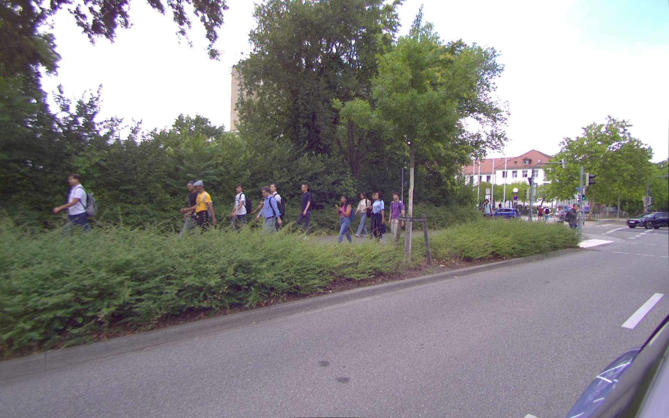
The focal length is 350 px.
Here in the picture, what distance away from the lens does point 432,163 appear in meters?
24.3

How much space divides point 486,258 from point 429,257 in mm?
2327

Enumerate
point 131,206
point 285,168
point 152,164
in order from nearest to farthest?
point 131,206 < point 152,164 < point 285,168

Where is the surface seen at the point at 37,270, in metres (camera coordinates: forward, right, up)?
(3.30, -2.79, -0.60)

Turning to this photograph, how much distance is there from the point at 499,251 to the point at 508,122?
74.9 ft

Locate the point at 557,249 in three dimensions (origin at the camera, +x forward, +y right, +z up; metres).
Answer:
(11.60, 7.63, -1.43)

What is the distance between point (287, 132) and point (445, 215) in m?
9.49

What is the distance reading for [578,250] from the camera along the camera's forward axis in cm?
1258

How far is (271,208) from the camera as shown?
28.8ft

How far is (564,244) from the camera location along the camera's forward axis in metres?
12.2

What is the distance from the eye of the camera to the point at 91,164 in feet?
31.5

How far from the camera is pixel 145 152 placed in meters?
10.9

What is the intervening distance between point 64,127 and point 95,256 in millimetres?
7125

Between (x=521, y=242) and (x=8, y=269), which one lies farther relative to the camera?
(x=521, y=242)

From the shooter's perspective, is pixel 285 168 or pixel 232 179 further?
pixel 285 168

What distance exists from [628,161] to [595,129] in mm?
6215

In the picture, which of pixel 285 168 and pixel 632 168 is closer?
pixel 285 168

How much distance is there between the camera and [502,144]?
3098cm

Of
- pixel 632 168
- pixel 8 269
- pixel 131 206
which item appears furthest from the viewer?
pixel 632 168

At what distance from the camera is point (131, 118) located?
35.4 feet

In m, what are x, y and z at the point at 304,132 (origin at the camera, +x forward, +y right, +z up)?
(13.67, -1.01, 2.77)

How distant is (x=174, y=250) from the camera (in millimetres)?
4443

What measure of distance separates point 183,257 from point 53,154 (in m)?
7.09
